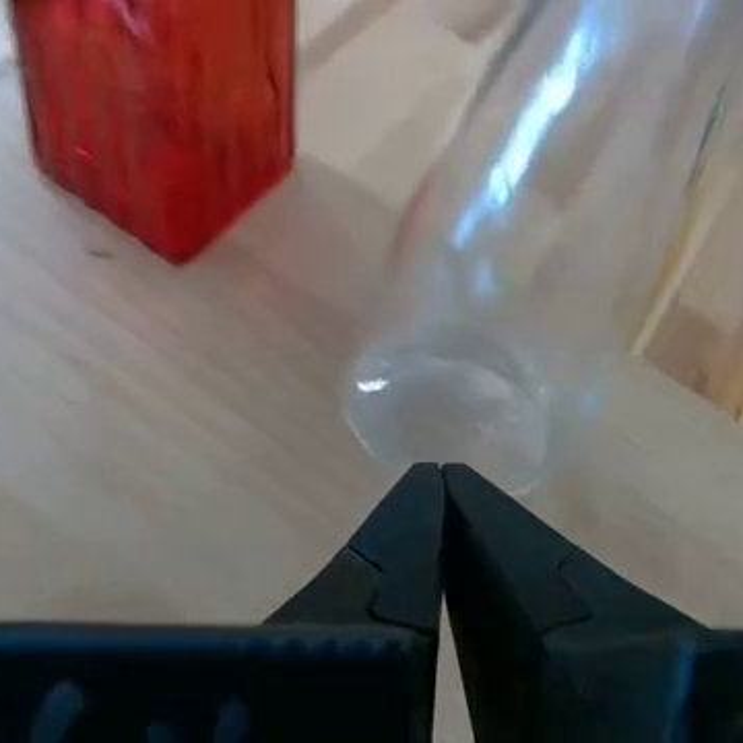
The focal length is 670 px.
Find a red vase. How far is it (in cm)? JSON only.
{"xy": [159, 75], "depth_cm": 13.8}
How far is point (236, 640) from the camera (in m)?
0.034
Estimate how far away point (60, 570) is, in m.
0.139
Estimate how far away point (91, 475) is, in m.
0.149
